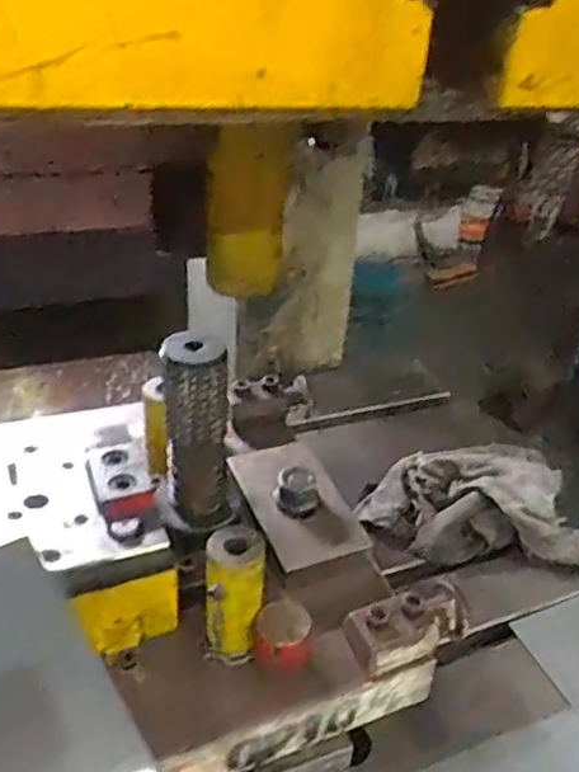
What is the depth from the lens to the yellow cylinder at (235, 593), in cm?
53.9
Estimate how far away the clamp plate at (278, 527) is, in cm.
66.5
